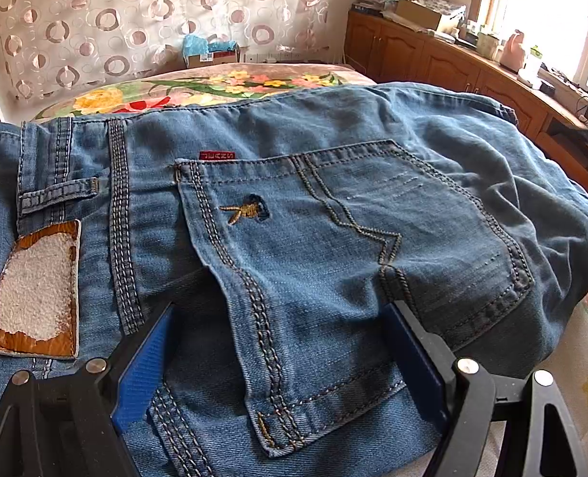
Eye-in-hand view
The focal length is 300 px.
Work out how far point (124, 399) is from the camera's viewpoint. [cm] Number only. -> 6
Work out how far point (356, 403) is from the camera's viewpoint. [cm] Number only. -> 9
Work out how far point (345, 78) is from the camera's viewpoint. [cm] Number only. -> 111
Work out how far point (119, 354) is from the camera's viewpoint. [cm] Number only. -> 7
Work out how far point (359, 174) is from the camera's viewpoint. [cm] Number only. -> 15
Work out how far point (186, 183) is from the camera's viewpoint. [cm] Number only. -> 14
For this image, determine the depth of point (465, 85). [cm] Number only. -> 107
